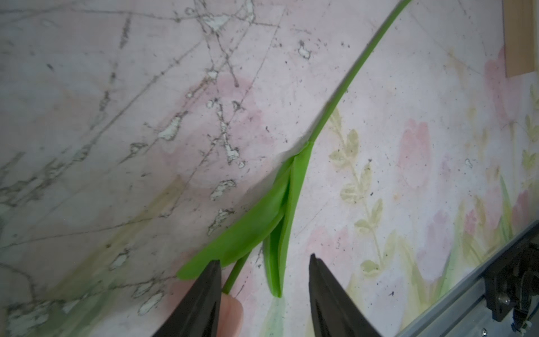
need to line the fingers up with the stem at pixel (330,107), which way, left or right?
Right.
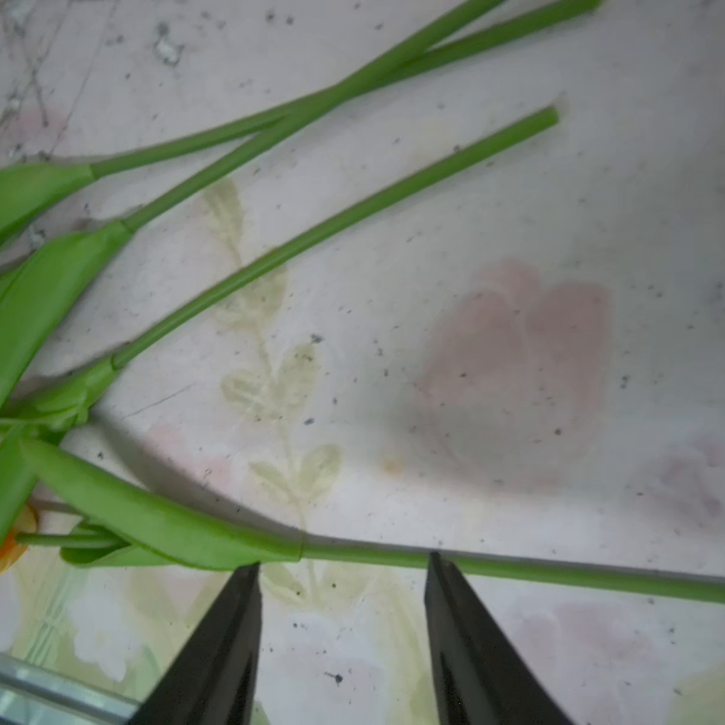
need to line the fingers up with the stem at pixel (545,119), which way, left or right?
Right.
